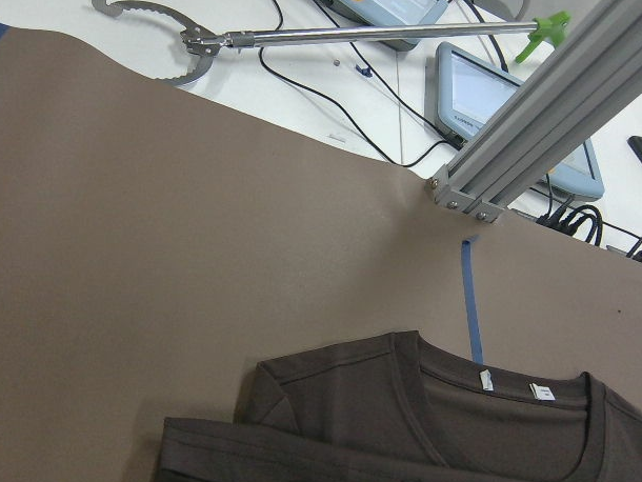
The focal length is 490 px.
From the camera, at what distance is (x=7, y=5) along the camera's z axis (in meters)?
0.511

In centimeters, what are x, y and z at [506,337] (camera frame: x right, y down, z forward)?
(15.3, 7.9, 40.2)

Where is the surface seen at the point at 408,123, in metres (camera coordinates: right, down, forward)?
(0.124, -0.166, 0.695)

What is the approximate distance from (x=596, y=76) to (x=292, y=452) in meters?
0.312

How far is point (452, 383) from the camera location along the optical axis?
0.353m

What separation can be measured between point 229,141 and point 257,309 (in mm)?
146

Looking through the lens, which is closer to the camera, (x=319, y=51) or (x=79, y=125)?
(x=79, y=125)

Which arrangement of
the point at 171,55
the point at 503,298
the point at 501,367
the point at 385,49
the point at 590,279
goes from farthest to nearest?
the point at 385,49
the point at 171,55
the point at 590,279
the point at 503,298
the point at 501,367

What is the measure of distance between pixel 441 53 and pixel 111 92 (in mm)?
583

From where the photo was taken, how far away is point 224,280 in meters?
0.324

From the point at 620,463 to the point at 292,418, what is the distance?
27.7 centimetres

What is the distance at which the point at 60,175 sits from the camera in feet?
1.035

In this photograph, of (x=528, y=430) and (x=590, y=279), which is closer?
(x=528, y=430)

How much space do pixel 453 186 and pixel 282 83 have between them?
30.0 cm

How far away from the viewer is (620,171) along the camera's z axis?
88.4cm

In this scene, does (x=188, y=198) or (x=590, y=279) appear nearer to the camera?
(x=188, y=198)

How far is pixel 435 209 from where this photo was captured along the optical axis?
0.446 meters

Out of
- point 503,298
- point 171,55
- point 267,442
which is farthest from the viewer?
point 171,55

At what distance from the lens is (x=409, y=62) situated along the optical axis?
2.579ft

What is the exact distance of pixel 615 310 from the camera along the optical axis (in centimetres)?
48.2

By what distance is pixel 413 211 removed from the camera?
435mm

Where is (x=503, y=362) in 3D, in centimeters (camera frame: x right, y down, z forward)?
(14.4, 9.6, 38.5)

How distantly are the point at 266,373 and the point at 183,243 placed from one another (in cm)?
10.2
